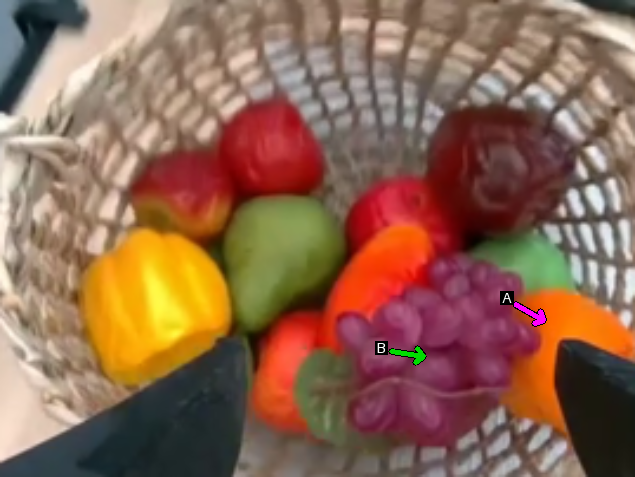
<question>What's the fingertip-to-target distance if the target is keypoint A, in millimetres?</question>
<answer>194 mm</answer>
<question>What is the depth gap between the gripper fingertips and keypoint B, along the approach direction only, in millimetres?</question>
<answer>116 mm</answer>
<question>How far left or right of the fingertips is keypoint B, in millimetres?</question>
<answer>right 17 mm</answer>
